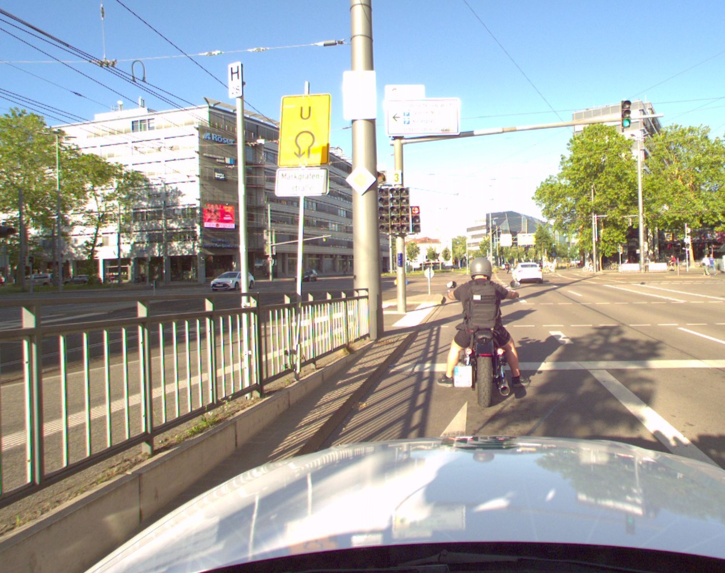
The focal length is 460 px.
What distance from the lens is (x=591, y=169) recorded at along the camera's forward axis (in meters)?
55.4

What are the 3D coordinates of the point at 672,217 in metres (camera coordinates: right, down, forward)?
(39.81, -8.58, 51.78)

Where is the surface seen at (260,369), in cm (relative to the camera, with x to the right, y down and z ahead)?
(-92, 79, 496)

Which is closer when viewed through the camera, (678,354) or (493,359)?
(493,359)

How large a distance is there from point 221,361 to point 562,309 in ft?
39.2

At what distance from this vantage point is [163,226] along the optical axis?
68.8 meters

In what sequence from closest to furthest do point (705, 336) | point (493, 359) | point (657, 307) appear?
1. point (493, 359)
2. point (705, 336)
3. point (657, 307)

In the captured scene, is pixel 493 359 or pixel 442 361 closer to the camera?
pixel 493 359

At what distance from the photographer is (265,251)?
7719 centimetres

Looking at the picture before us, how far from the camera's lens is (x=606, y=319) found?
35.6 feet

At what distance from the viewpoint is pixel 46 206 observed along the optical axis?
57371 mm

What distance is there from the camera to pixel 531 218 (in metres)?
38.9

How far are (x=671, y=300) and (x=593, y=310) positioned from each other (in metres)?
4.92

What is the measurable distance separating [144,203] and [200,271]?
45.1 feet

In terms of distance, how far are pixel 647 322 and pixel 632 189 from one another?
173 feet

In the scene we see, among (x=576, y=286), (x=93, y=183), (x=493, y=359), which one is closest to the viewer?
(x=493, y=359)

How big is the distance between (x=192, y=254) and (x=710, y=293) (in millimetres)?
66911

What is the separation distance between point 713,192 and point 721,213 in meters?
2.92

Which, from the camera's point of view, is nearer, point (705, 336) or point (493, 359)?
point (493, 359)

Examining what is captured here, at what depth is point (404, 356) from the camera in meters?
7.66

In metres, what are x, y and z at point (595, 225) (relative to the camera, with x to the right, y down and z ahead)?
(30.77, -7.76, 55.34)

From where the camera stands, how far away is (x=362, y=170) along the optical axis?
8.96 metres

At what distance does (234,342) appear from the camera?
14.0 feet
